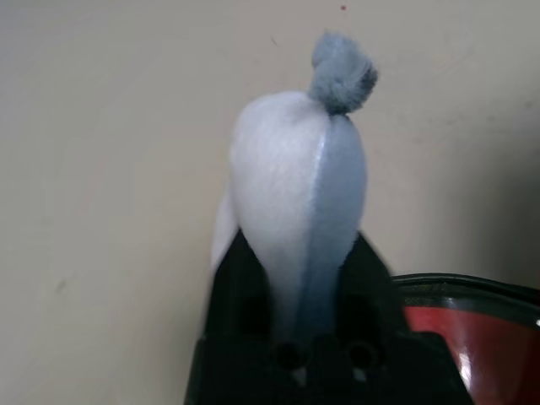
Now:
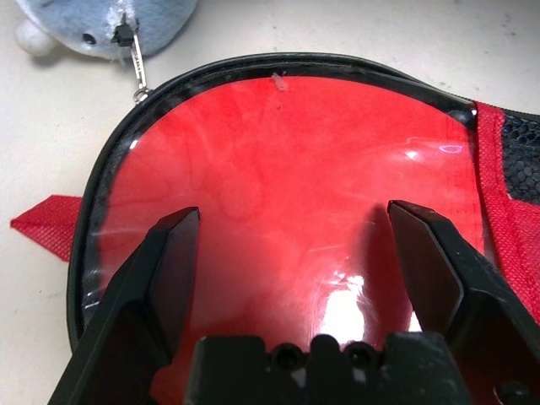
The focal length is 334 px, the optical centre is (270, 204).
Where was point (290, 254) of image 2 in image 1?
out of view
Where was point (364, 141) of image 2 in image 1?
hidden
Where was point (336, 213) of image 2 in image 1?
out of view
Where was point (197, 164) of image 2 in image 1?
out of view
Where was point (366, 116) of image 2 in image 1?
hidden
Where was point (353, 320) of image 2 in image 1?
out of view
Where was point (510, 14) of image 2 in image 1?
out of view
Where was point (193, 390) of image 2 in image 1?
on the gripper
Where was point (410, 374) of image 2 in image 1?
on the gripper
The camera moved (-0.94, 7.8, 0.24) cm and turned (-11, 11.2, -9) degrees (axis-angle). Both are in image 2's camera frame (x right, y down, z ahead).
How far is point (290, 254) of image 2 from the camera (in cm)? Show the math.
Match in image 1: out of view, so can't triangulate
Estimated depth ≈ 12.3 cm
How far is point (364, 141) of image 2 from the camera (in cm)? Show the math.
Match in image 1: hidden, so can't triangulate
Estimated depth ≈ 14.3 cm
